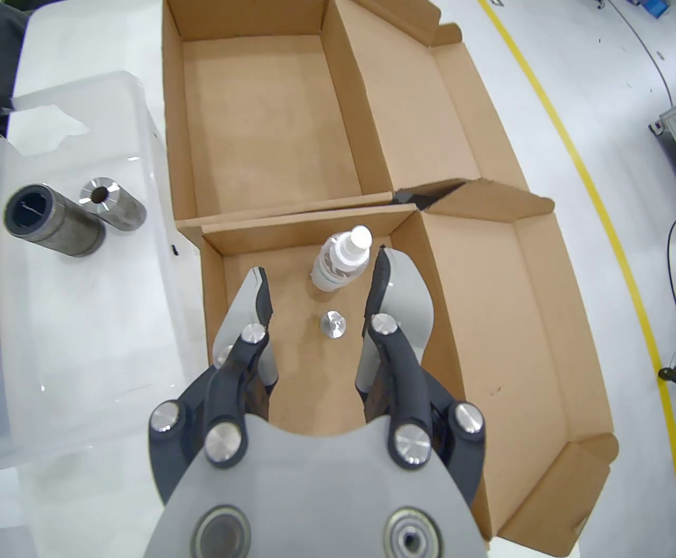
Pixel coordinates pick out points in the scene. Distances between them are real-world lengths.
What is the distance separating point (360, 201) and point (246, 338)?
198 mm

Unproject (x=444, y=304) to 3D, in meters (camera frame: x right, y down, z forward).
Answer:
(0.112, 0.035, 0.248)

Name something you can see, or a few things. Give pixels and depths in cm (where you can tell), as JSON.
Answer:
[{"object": "small metal plug", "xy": [334, 325], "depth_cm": 24.2}, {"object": "bottle", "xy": [341, 260], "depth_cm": 18.8}, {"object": "clear tray", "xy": [79, 344]}]

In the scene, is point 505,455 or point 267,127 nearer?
point 505,455

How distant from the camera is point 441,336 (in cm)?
25.7

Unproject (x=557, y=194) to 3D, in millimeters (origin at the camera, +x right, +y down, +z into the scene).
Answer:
(1147, -378, 1210)

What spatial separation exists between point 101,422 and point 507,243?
0.524 m

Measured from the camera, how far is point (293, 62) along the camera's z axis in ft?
1.166

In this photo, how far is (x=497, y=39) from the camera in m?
1.421

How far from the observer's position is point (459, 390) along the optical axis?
23.8cm

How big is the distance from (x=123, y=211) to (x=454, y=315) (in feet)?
1.142

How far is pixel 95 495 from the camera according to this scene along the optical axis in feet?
0.729

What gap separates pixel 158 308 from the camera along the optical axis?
27.0 centimetres

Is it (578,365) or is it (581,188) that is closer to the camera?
(578,365)

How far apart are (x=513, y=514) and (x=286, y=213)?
0.372 meters

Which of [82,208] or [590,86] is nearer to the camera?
[82,208]

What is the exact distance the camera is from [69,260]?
263 millimetres

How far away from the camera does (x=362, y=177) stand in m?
0.322
